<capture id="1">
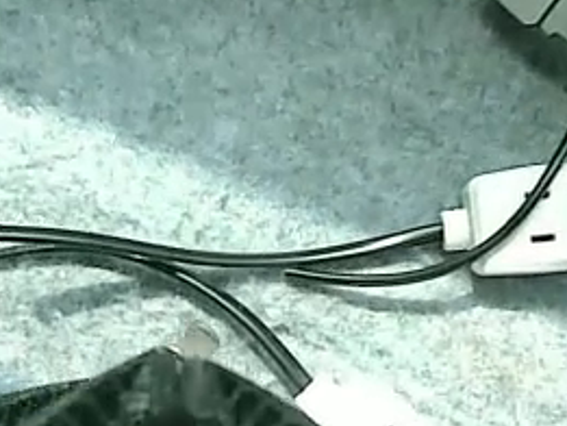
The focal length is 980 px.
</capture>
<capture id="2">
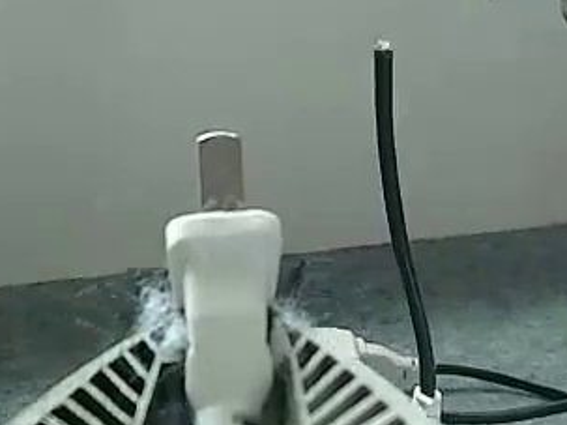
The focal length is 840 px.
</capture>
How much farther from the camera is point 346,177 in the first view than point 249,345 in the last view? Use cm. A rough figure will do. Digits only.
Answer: 17
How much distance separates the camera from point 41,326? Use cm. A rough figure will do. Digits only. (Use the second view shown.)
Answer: 42
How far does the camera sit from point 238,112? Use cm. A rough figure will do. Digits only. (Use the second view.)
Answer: 48
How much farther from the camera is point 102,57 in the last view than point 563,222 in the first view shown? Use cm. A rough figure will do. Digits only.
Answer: 17
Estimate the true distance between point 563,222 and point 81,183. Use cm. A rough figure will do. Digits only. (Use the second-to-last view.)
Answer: 14
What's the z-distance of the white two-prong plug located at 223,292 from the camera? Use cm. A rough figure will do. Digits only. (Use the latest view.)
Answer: 12
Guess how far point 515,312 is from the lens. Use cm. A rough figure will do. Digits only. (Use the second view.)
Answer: 47
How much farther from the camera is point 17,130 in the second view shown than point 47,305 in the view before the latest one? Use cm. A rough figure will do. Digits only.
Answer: 14
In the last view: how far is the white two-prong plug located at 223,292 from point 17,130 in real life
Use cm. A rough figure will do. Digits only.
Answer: 34
